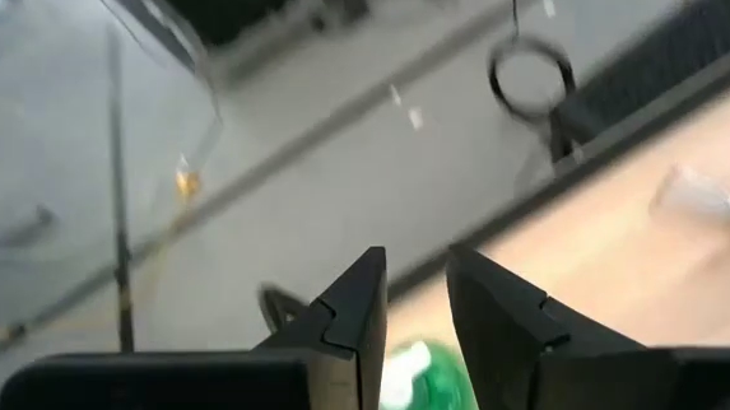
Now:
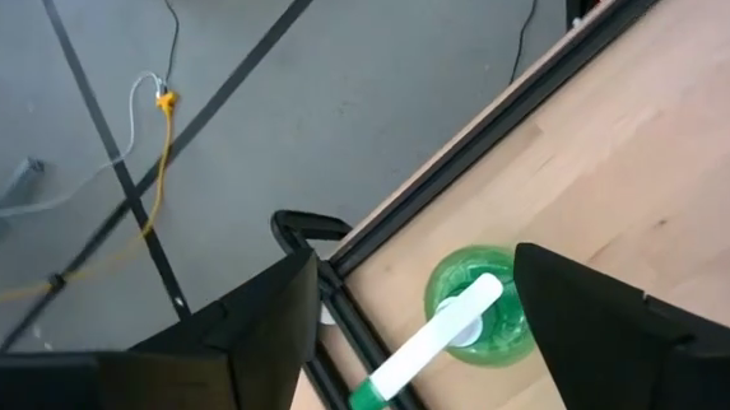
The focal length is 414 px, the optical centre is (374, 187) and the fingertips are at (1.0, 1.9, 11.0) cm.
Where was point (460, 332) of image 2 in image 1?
[393, 396]
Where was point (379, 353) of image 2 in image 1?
out of view
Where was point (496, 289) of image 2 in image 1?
[425, 356]
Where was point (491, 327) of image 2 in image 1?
[423, 398]
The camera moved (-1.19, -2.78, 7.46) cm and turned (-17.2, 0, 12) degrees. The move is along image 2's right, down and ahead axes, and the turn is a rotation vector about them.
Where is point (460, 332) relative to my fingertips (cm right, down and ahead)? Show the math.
Match in image 1: (393, 396)
Lens distortion: small
Corrected for the turn = (393, 396) rotated by (17.2, 0, -12) degrees = (418, 250)
Shift in y = 250 − 332 = -82 px
Pixels from centre = 250 − 187 = 63 px
Depth = (focal length × move down − pixels from centre × move ahead) / shift = (414 × (-2.78) − 63 × 7.46) / (-82) = (-1150.92 − 469.98) / (-82) = -1620.9 / (-82) = 19.8 cm
Right of the camera = (x − centre x) × depth / focal length = (460 − 374) × 19.8 / 414 = 4.1 cm
Down from the camera = (y − centre y) × depth / focal length = (332 − 187) × 19.8 / 414 = 6.9 cm
Offset = (right, down, depth) − fingertips = (4.1, 6.9, 19.8) − (1.0, 1.9, 11.0) = (3.1, 5.0, 8.8) cm
Between the fingers? no
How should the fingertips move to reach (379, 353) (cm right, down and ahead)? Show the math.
Match in image 1: out of view, so can't triangulate
Estimated depth ≈ 35.0 cm
Right of the camera = (x − centre x) × depth / focal length = (379 − 374) × 35.0 / 414 = 0.4 cm
Down from the camera = (y − centre y) × depth / focal length = (353 − 187) × 35.0 / 414 = 14.0 cm
Offset = (right, down, depth) − fingertips = (0.4, 14.0, 35.0) − (1.0, 1.9, 11.0) = (-0.6, 12.1, 24.0) cm
Between the fingers? no
